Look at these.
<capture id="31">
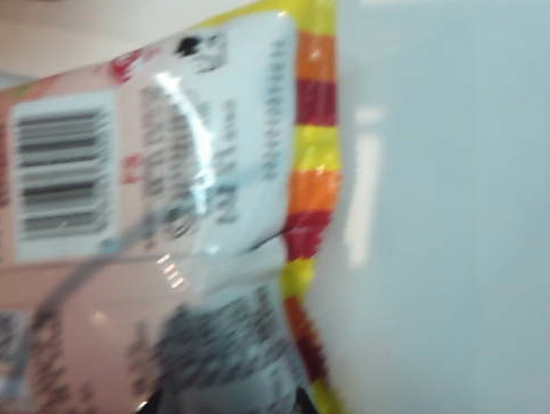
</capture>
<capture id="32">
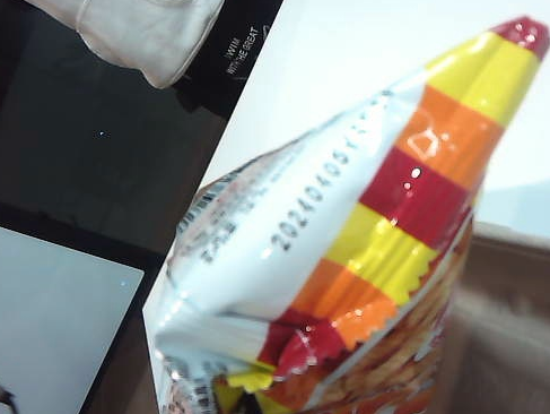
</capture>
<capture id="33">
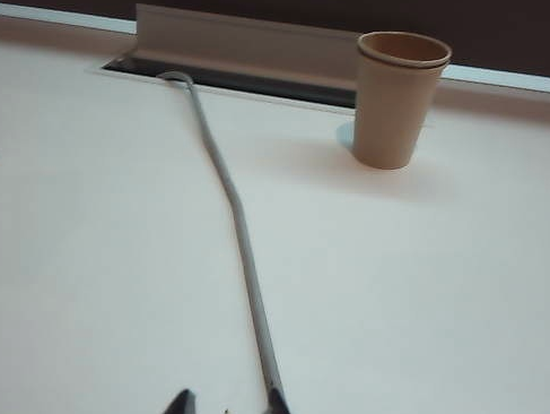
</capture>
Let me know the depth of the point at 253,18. 24.7 inches
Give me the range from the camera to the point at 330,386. 10.2 inches
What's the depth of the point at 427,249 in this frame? 14.0 inches
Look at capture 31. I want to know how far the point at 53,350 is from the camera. 4.7 inches
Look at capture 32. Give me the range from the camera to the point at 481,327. 8.6 inches
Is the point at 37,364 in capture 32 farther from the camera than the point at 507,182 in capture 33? yes
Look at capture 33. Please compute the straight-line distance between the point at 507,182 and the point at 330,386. 10.8 inches
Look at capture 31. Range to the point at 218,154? 4.5 inches
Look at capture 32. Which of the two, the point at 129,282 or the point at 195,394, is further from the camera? the point at 129,282
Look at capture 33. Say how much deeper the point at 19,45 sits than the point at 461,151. 6.8 inches
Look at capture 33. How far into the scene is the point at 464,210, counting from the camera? 15.8 inches
